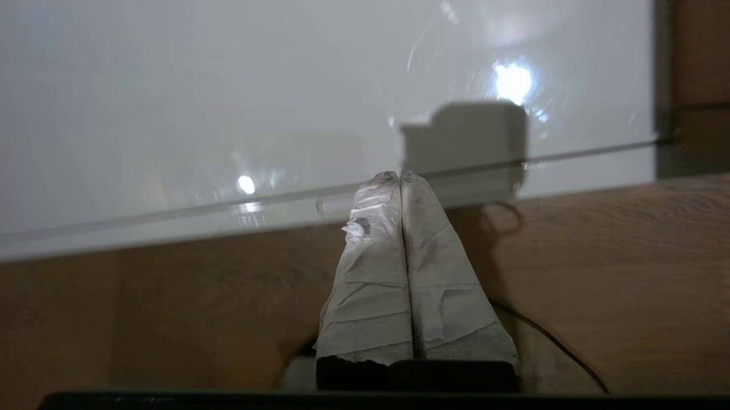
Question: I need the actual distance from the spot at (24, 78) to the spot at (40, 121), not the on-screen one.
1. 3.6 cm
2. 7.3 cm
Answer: 1

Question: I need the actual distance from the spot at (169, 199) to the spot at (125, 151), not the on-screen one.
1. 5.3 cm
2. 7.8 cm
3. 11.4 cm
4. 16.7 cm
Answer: 1

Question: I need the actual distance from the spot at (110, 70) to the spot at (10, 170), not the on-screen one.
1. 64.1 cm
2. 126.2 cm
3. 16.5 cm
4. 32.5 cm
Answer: 3

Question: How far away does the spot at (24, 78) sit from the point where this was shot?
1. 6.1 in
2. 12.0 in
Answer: 2

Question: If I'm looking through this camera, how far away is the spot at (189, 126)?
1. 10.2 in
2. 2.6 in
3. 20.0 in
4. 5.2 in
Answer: 1

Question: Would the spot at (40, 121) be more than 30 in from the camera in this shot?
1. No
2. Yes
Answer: 1

